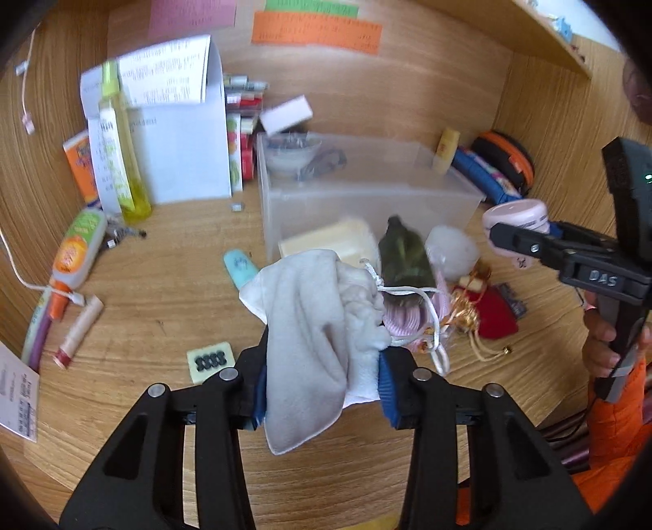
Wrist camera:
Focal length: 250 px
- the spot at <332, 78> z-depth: 13 inches
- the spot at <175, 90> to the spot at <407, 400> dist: 11 inches
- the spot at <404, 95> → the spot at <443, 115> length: 4 inches
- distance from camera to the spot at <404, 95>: 14 inches
